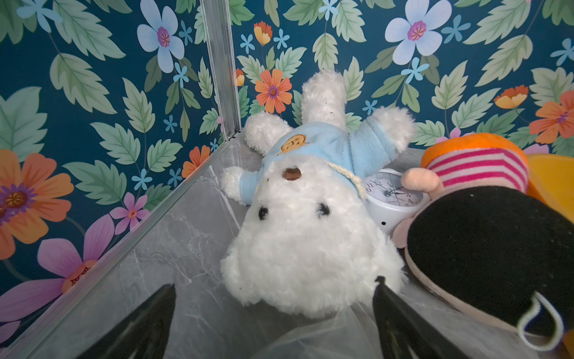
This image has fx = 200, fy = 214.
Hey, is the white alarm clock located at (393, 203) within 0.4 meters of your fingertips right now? Yes.
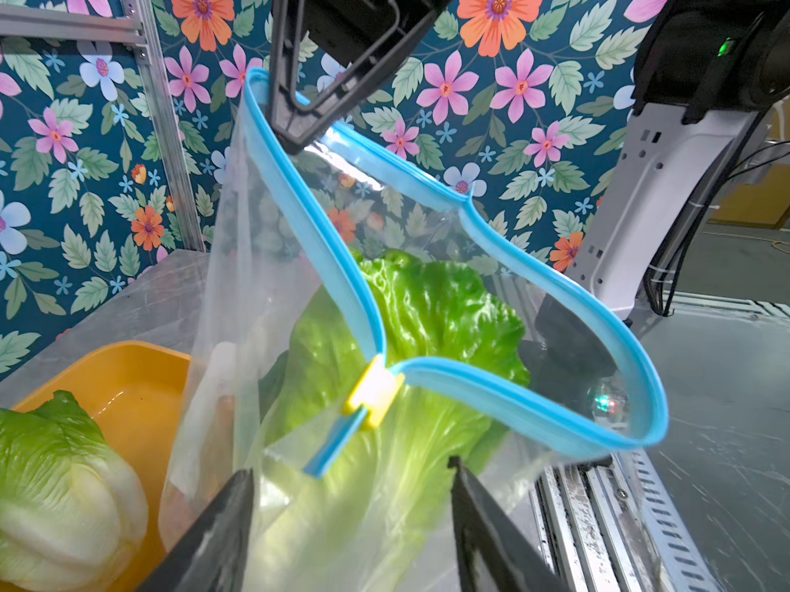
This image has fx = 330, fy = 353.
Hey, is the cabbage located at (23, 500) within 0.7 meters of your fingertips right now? Yes.
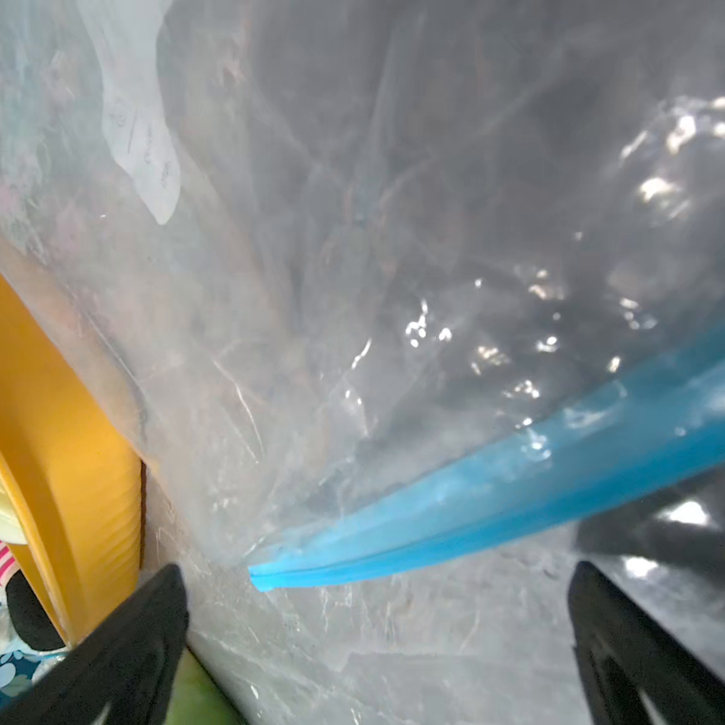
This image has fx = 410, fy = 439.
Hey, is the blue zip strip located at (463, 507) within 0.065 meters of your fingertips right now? Yes.
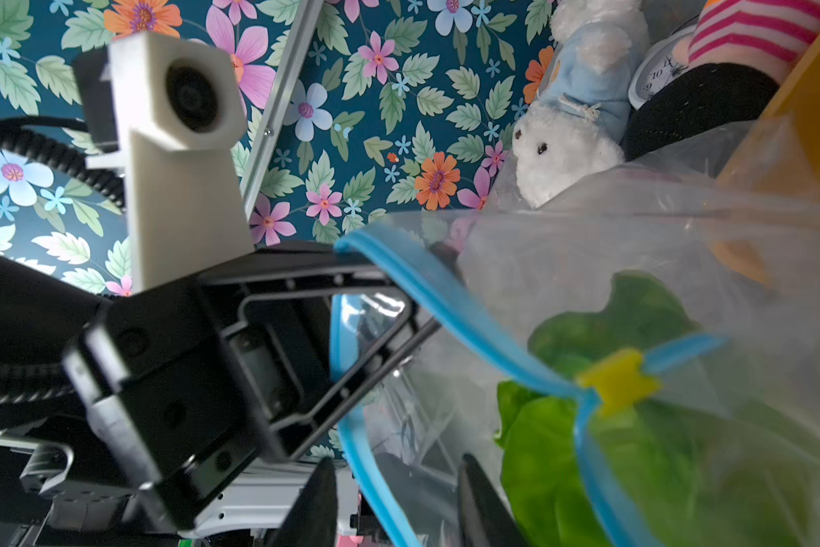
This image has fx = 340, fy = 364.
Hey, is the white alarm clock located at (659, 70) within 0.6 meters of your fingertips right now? Yes.
